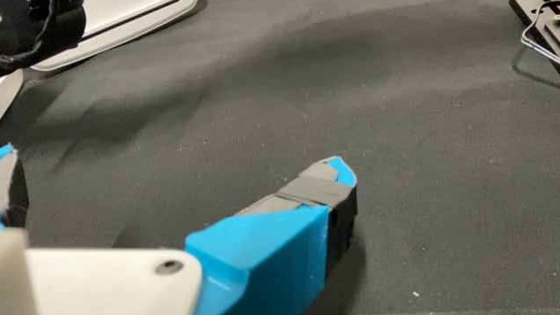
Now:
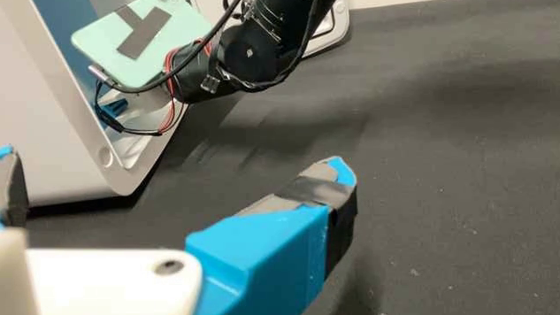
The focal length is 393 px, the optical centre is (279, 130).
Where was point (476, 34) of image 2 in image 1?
out of view
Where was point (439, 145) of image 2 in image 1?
[270, 103]
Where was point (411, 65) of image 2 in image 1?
[257, 28]
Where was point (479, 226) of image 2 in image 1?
[293, 175]
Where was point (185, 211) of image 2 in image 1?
out of view
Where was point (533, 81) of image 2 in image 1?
[358, 33]
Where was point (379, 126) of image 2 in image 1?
[219, 92]
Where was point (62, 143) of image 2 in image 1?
out of view
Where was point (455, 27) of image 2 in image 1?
out of view
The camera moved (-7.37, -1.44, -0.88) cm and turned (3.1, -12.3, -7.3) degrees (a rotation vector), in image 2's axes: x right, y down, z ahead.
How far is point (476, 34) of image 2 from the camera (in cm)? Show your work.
In image 1: out of view, so can't triangulate
Estimated depth: about 53.3 cm
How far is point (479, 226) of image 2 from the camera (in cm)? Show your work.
In image 1: (293, 175)
Lens distortion: small
Without the rotation = (293, 175) rotated by (-3.1, 12.3, 7.3) degrees = (372, 205)
Disparity in x = 372 - 479 = -107 px
Pixels from centre = 372 - 279 = 93 px
Depth = (focal length * move right - pixels from centre * move ahead) / disparity = (393 * (-7.37) - 93 * (-0.88)) / (-107) = (-2896.41 - (-81.84)) / (-107) = -2814.57 / (-107) = 26.3 cm
